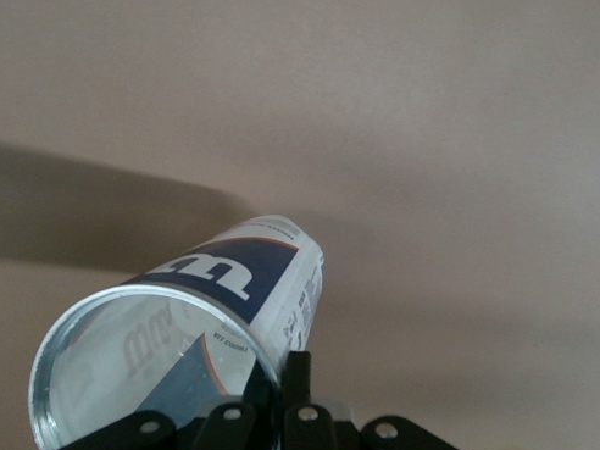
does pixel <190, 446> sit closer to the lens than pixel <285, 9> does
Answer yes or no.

yes

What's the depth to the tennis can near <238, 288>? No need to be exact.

approximately 0.15 m

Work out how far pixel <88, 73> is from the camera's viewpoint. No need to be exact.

approximately 0.30 m

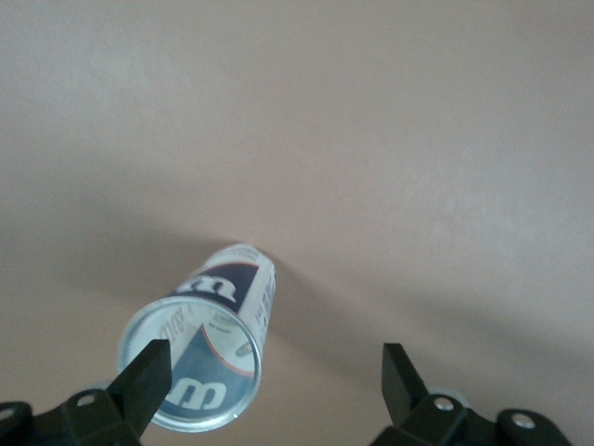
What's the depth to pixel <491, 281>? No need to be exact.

approximately 0.40 m

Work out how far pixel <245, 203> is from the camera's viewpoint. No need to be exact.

approximately 0.39 m

